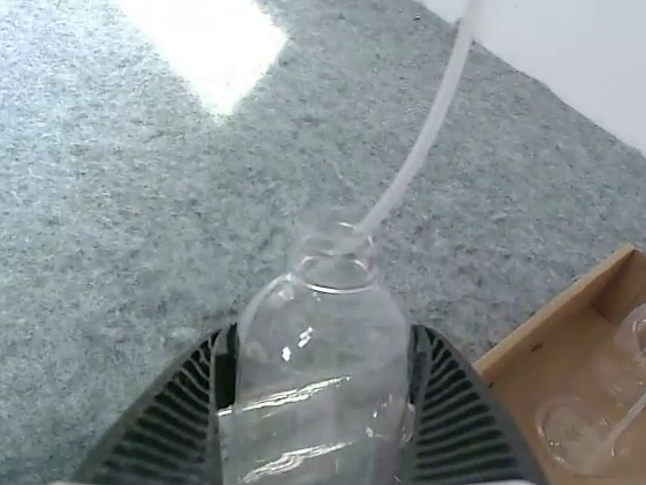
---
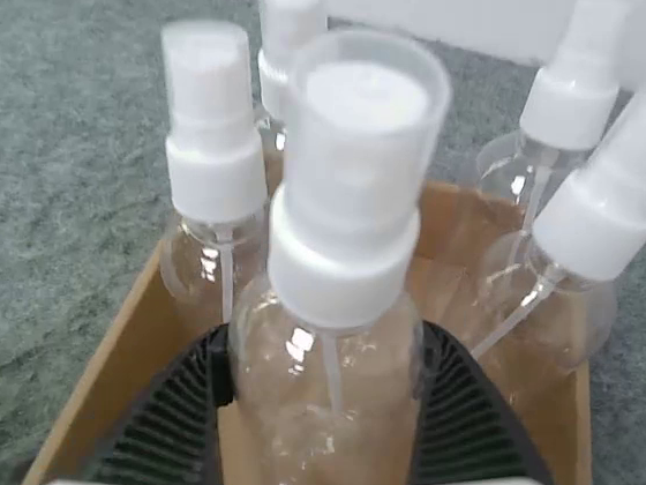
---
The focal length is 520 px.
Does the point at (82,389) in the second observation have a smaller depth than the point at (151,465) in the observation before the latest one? no
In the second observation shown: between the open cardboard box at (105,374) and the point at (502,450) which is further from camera the open cardboard box at (105,374)
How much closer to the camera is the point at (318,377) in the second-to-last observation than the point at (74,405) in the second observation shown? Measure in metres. 0.056 m
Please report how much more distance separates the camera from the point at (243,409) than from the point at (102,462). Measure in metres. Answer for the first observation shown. 0.042 m
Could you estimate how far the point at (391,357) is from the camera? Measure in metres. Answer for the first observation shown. 0.129 m
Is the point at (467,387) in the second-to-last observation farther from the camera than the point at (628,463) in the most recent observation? no
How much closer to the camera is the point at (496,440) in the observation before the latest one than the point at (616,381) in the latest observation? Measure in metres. 0.132 m
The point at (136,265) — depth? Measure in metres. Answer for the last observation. 0.279 m
